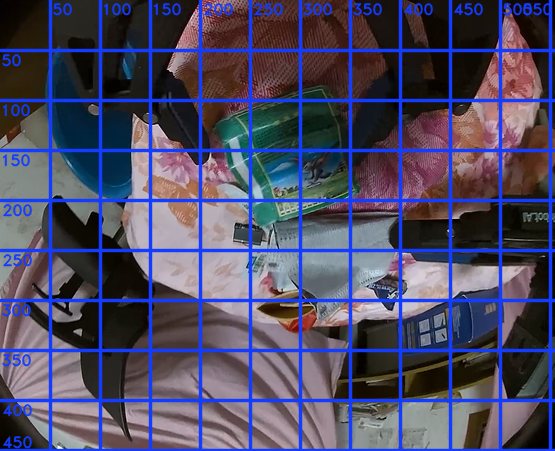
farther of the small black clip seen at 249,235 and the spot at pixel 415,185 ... the small black clip seen at 249,235
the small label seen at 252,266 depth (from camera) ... 23.2 centimetres
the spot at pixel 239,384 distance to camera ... 77.0 centimetres
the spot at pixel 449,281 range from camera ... 20.6 centimetres
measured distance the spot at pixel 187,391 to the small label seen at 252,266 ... 89.7 centimetres
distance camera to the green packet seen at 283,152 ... 11.2 centimetres
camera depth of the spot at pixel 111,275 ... 38.0 centimetres
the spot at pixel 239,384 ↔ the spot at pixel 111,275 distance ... 77.8 centimetres
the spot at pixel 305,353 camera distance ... 99.0 centimetres
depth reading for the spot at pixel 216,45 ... 8.0 centimetres
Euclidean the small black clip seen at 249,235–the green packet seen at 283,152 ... 9.3 centimetres
